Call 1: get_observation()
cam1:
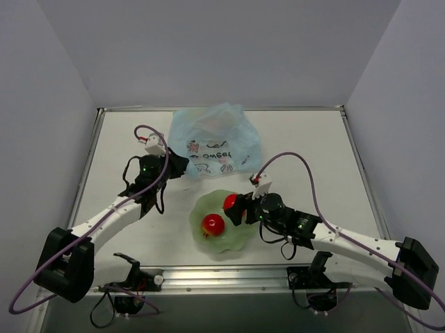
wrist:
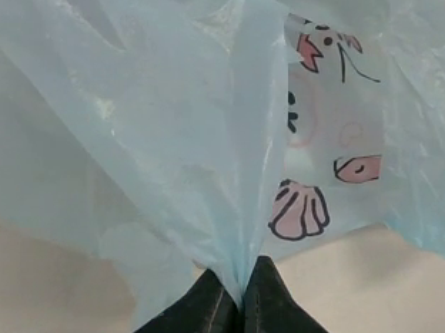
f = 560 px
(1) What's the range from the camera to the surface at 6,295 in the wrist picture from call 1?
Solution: 0.266 meters
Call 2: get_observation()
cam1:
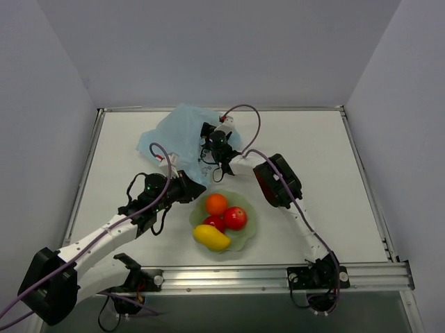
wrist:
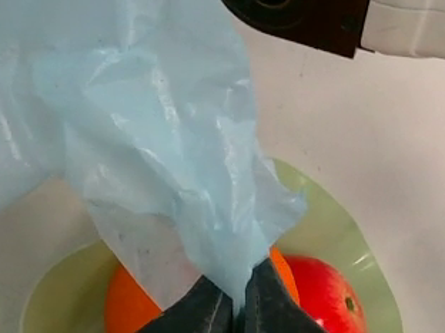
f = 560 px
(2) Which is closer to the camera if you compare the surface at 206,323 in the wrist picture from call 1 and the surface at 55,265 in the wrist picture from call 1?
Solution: the surface at 206,323 in the wrist picture from call 1
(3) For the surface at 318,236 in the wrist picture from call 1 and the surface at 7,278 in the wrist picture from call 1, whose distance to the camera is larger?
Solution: the surface at 318,236 in the wrist picture from call 1
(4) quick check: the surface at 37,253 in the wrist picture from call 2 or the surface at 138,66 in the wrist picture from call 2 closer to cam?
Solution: the surface at 138,66 in the wrist picture from call 2
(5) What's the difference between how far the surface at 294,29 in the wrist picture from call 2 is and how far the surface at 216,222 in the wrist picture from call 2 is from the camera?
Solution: 0.097 meters
